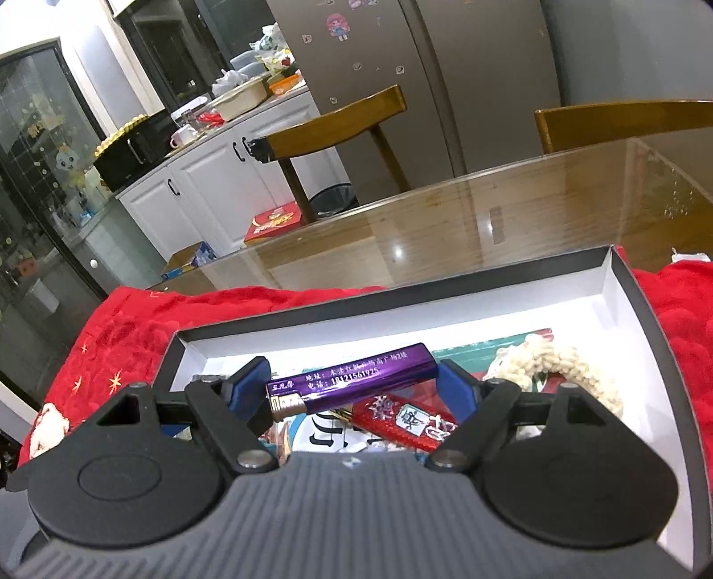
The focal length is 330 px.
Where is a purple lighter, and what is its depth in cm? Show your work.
Location: (352, 383)
Edge pixels: (347, 362), (357, 401)
Size in pixels = √((357 − 347)² + (401 − 362)²) = 40 px
Actual size ≈ 1.7 cm
Depth = focal length × actual size / size in pixels = 330 × 1.7 / 40 = 14.0 cm
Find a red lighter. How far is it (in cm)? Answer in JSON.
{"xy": [406, 423], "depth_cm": 15.2}
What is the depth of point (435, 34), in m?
0.852
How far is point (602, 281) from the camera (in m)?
0.158
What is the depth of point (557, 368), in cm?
13.6
